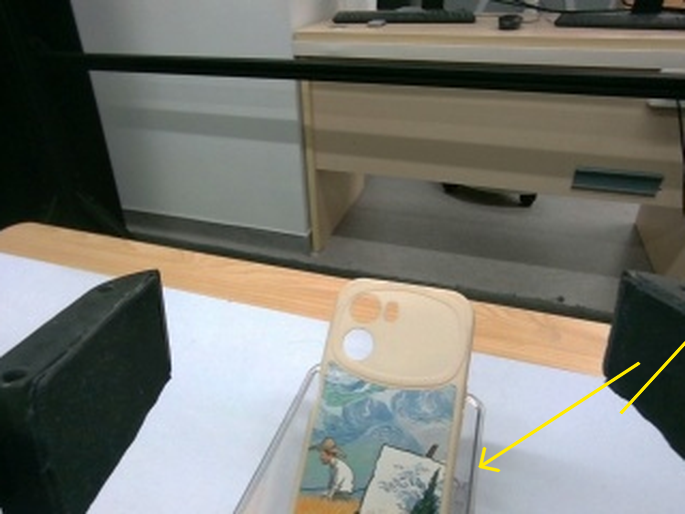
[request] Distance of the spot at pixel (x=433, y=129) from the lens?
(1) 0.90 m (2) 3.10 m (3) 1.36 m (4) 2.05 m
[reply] 3
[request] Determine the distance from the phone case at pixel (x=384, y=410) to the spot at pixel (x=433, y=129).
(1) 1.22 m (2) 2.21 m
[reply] 1
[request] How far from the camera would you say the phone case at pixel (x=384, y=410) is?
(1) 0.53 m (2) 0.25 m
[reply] 2
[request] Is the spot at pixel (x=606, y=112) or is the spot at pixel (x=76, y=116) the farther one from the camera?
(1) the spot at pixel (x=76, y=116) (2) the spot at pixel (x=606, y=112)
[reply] 1
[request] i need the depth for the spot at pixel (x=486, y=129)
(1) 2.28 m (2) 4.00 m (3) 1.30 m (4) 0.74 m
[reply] 3
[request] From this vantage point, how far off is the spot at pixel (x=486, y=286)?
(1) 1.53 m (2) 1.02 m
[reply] 1
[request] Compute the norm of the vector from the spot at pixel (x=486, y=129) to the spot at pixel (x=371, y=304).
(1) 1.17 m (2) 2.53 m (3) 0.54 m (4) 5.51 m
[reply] 1
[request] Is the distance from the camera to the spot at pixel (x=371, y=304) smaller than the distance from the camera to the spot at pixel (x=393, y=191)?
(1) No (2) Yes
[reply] 2
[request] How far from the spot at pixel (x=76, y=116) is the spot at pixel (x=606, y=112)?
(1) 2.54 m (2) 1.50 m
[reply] 2
